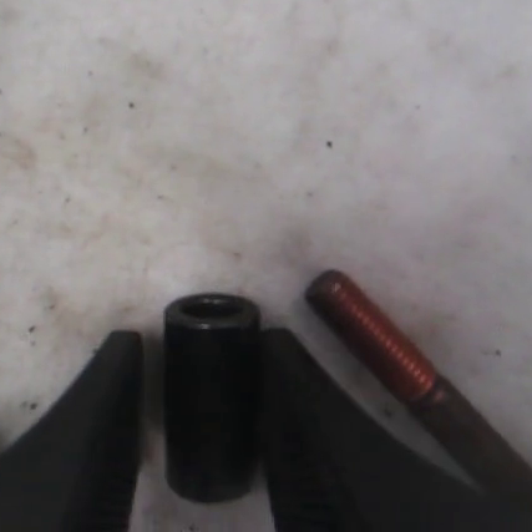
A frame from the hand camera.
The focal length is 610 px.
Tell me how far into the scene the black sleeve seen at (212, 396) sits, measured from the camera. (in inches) 4.2 inches
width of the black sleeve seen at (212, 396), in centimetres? 1.7 centimetres
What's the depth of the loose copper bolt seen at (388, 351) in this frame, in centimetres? 11.3 centimetres
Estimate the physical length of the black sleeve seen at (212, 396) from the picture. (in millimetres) 37 millimetres
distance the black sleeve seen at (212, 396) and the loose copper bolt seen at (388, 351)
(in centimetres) 3.4 centimetres
